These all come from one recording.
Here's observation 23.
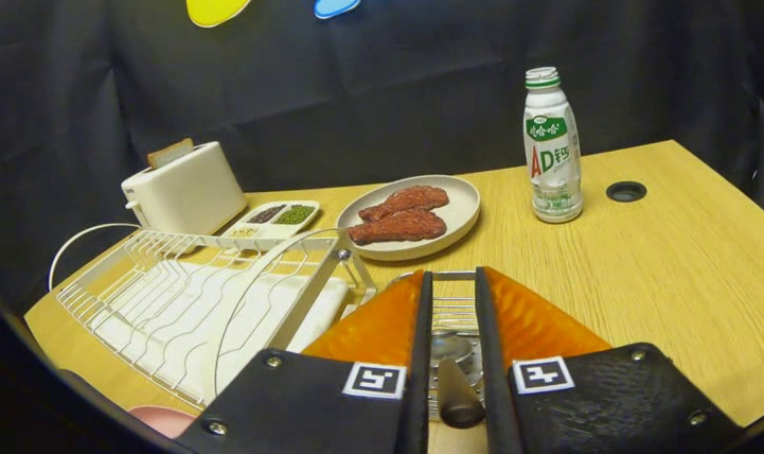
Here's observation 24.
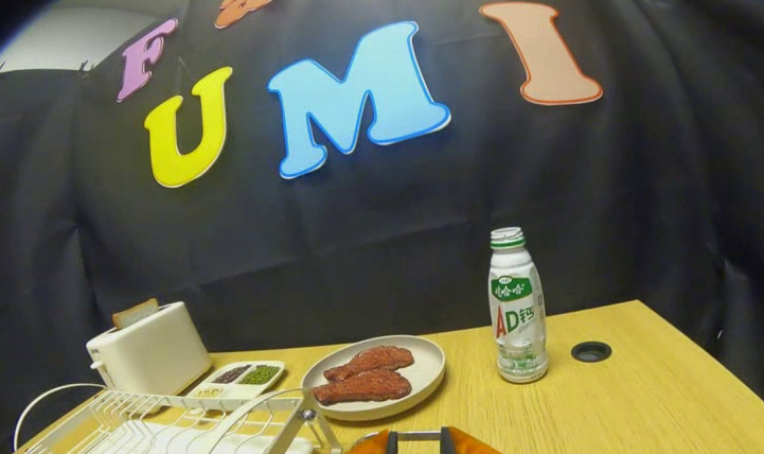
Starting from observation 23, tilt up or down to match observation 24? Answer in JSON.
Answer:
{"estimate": "up"}
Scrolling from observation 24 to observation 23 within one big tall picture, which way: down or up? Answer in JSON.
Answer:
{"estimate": "down"}
